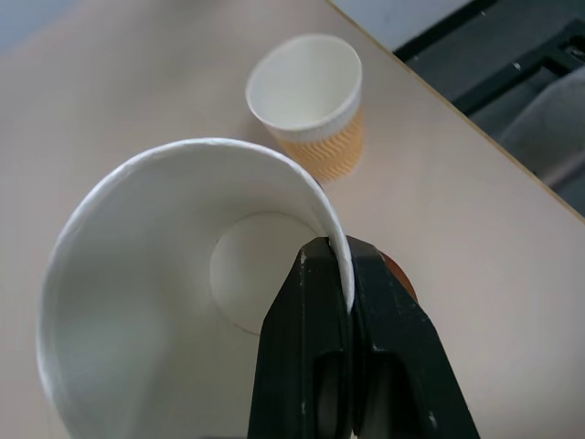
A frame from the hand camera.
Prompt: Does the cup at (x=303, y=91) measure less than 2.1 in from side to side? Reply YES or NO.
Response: NO.

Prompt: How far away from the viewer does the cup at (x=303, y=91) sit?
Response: 9.7 in.

